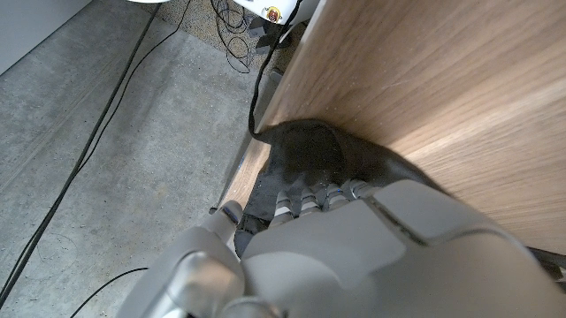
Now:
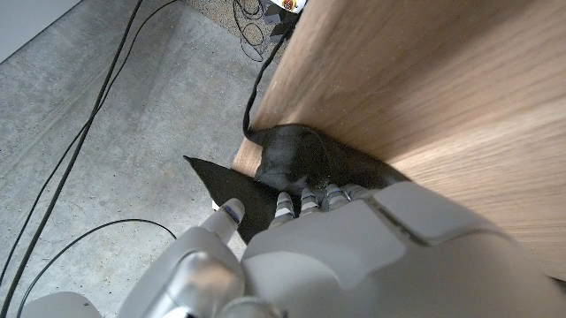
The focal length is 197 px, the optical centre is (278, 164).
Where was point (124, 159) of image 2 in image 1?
[114, 183]
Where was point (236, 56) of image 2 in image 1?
[223, 70]
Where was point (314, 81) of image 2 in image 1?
[329, 80]
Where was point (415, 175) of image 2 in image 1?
[427, 165]
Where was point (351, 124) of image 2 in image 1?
[365, 120]
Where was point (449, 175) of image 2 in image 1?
[461, 161]
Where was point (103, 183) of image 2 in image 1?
[93, 210]
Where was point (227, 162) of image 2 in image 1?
[222, 175]
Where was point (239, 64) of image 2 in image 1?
[226, 78]
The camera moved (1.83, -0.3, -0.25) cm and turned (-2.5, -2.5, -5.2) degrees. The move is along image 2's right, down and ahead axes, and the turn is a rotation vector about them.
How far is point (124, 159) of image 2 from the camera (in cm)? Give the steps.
Match in image 1: (114, 183)
Lens distortion: small
With the camera's turn undone = (114, 183) rotated by (2.5, 2.5, 5.2) degrees = (128, 160)
Shift in x = 128 - 124 = 4 px, too small to triangulate
Estimated depth ≈ 74.3 cm
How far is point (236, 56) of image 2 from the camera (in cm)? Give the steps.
Match in image 1: (223, 70)
Lens distortion: small, but non-square pixels can throw off triangulation
Estimated depth ≈ 104.2 cm
